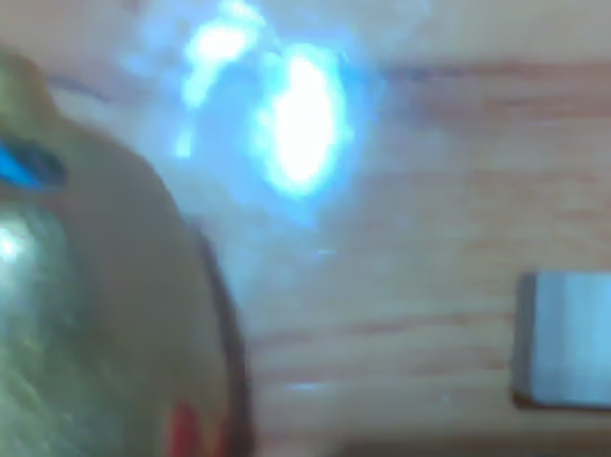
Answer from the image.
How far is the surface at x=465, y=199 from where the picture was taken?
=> 25.9 centimetres
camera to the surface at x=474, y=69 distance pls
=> 26.1 centimetres
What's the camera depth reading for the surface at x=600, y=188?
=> 25.8 centimetres
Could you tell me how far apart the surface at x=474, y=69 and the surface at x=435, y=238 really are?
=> 4.4 centimetres
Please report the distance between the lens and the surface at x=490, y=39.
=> 26.1 centimetres
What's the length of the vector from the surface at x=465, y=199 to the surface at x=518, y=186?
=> 1.4 centimetres
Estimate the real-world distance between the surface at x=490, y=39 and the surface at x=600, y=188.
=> 4.7 centimetres
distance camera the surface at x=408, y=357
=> 25.6 centimetres
